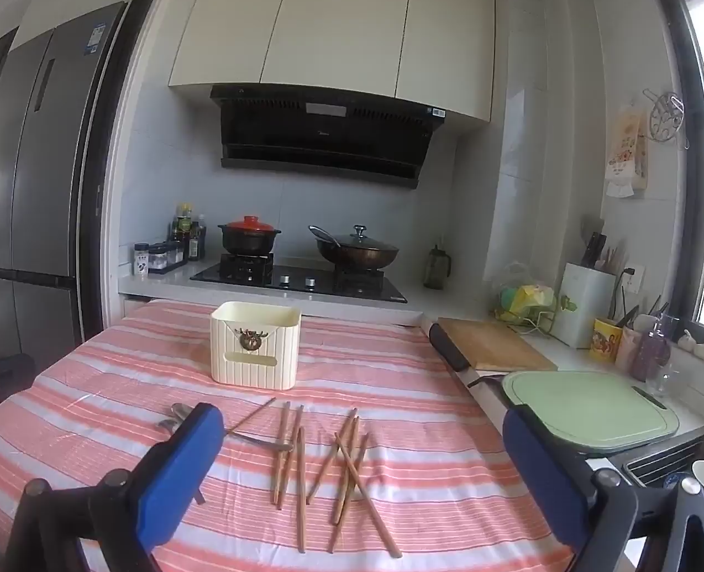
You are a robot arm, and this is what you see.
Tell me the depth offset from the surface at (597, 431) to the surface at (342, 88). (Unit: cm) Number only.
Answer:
68.0
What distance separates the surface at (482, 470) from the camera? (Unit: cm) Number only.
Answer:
41.4
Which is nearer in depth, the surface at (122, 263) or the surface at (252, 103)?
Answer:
surface at (122, 263)
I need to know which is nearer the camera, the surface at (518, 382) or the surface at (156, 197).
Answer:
surface at (518, 382)
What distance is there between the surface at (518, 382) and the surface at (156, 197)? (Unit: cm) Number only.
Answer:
136.0
